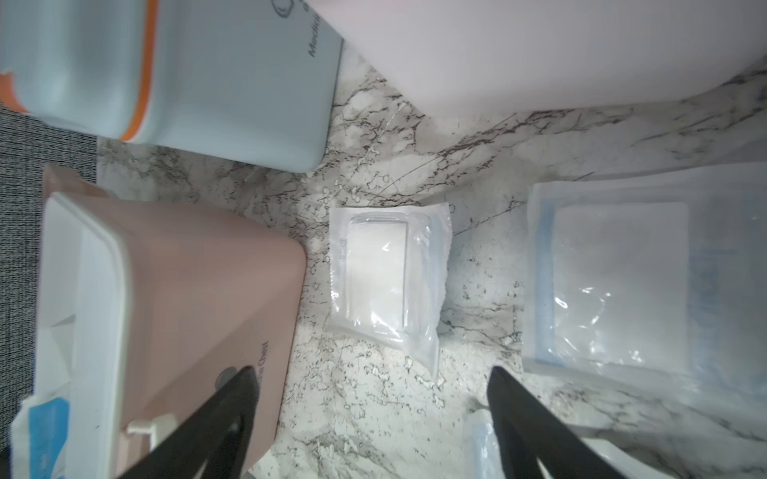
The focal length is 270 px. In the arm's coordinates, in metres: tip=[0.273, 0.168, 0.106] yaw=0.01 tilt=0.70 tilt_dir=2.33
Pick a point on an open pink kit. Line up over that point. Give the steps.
Open pink kit: at (198, 290)
Spot straight below the gripper: (447, 318)
Error right in the picture ≈ -0.122 m
Error up in the picture ≈ 0.019 m
Picture right, in the arm's axes = (cos(yaw), sin(yaw)) = (cos(0.01), sin(0.01)) = (1.000, 0.010)
Picture up, in the arm's axes = (-sin(yaw), cos(yaw)) = (-0.010, 1.000)
Move = error right × picture right + error up × picture up = -0.122 × (1.000, 0.010) + 0.019 × (-0.010, 1.000) = (-0.122, 0.018) m
New position = tip + move = (0.273, 0.168) + (-0.122, 0.018) = (0.151, 0.186) m
Distance to move = √((-0.122)² + 0.018²) = 0.123 m
Already lined up (within 0.02 m)? 0.123 ≥ 0.02, so no
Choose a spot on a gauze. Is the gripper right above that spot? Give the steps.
Gauze: at (386, 282)
Spot straight below the gripper: (447, 318)
Error right in the picture ≈ -0.045 m
Error up in the picture ≈ 0.019 m
Picture right, in the arm's axes = (cos(yaw), sin(yaw)) = (cos(0.01), sin(0.01)) = (1.000, 0.010)
Picture up, in the arm's axes = (-sin(yaw), cos(yaw)) = (-0.010, 1.000)
Move = error right × picture right + error up × picture up = -0.045 × (1.000, 0.010) + 0.019 × (-0.010, 1.000) = (-0.045, 0.019) m
New position = tip + move = (0.273, 0.168) + (-0.045, 0.019) = (0.228, 0.187) m
Distance to move = √((-0.045)² + 0.019²) = 0.049 m
Lined up (within 0.02 m)? 0.049 ≥ 0.02, so no
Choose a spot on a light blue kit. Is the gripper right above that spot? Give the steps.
Light blue kit: at (232, 82)
Spot straight below the gripper: (447, 318)
Error right in the picture ≈ -0.096 m
Error up in the picture ≈ 0.130 m
Picture right, in the arm's axes = (cos(yaw), sin(yaw)) = (cos(0.01), sin(0.01)) = (1.000, 0.010)
Picture up, in the arm's axes = (-sin(yaw), cos(yaw)) = (-0.010, 1.000)
Move = error right × picture right + error up × picture up = -0.096 × (1.000, 0.010) + 0.130 × (-0.010, 1.000) = (-0.097, 0.129) m
New position = tip + move = (0.273, 0.168) + (-0.097, 0.129) = (0.176, 0.297) m
Distance to move = √((-0.097)² + 0.129²) = 0.161 m
Lined up (within 0.02 m)? 0.161 ≥ 0.02, so no
